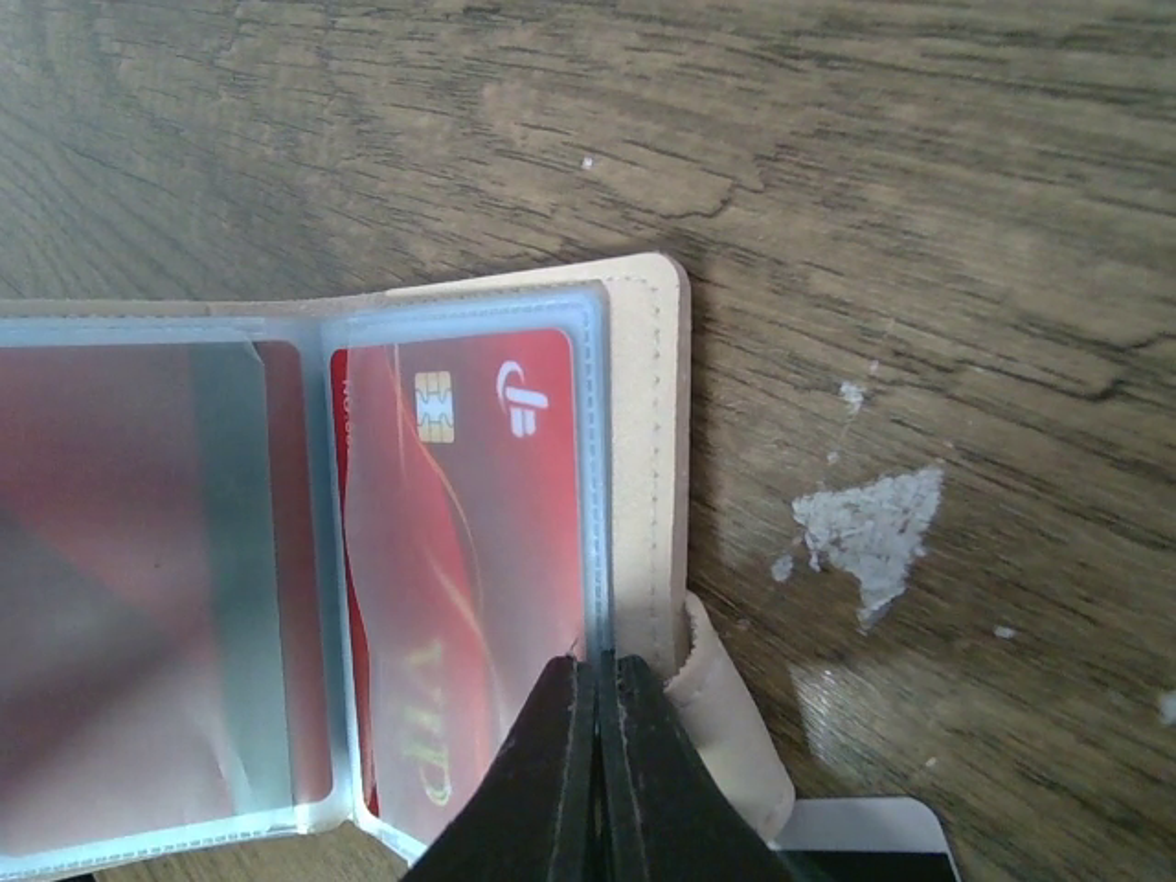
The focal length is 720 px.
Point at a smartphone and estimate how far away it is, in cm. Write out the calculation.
Position in the image: (884, 836)
Endpoints: (778, 839), (945, 839)
Apparent size = 945 − 778 = 167 px
Physical size ≈ 1.9 cm
Distance = focal length × physical size / apparent size = 720 × 1.9 / 167 = 8.2 cm
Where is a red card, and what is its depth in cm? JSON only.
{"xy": [454, 430], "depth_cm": 10.8}
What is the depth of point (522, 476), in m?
0.101
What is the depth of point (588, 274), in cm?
9.5
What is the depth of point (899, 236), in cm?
7.5
